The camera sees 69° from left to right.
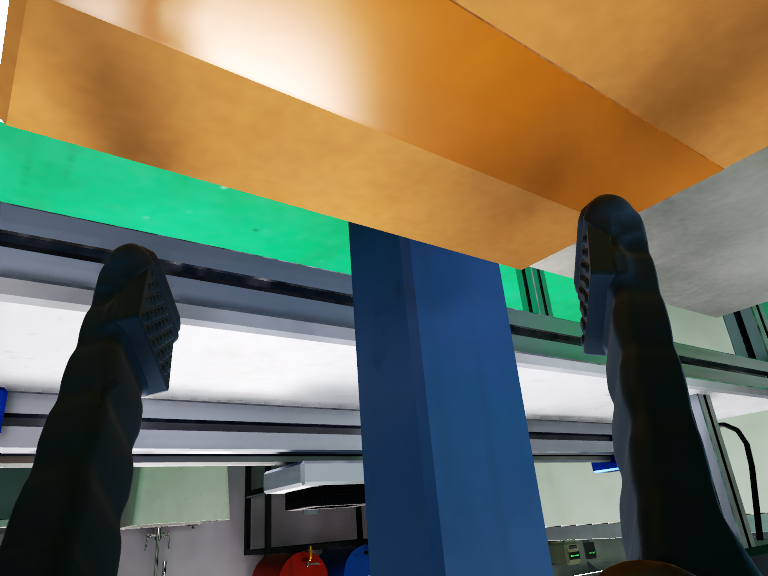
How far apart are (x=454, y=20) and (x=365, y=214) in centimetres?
8.3

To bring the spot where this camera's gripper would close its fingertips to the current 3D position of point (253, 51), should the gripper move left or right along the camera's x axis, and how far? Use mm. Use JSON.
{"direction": "left", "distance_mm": 25}

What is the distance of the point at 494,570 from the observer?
0.270 m

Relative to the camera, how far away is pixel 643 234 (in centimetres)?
14.9

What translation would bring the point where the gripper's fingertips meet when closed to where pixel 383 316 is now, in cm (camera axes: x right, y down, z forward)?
(0.4, 2.4, 14.5)

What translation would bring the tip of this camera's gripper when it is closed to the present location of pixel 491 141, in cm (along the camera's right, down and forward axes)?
(3.6, -3.5, -1.3)

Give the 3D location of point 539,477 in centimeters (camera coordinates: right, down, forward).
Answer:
(91.0, 110.9, 329.5)

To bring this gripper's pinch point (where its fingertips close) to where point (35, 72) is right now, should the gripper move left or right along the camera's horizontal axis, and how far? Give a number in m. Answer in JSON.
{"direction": "left", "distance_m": 0.074}

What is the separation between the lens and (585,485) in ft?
9.979

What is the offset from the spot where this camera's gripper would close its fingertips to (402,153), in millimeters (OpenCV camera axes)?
(10, -32, -11)

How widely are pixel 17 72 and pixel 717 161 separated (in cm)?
19.9

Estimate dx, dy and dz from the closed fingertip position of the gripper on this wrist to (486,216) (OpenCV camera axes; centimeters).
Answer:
(4.2, -1.9, 2.8)

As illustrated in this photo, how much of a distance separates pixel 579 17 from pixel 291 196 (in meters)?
0.098

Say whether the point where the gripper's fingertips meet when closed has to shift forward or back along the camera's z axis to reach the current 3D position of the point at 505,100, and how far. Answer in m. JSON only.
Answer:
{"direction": "back", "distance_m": 0.029}

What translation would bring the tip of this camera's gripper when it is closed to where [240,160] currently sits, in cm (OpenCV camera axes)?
(-3.7, -2.9, -1.4)

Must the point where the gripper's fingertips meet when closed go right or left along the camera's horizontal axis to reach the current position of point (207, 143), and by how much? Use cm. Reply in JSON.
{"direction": "left", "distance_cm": 4.4}

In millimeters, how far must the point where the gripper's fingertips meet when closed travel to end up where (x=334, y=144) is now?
39

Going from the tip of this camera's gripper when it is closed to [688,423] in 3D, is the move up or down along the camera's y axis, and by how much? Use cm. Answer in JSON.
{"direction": "down", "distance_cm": 3.0}

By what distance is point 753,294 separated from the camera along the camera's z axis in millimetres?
611

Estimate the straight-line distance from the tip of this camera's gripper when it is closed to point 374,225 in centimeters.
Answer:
3.1
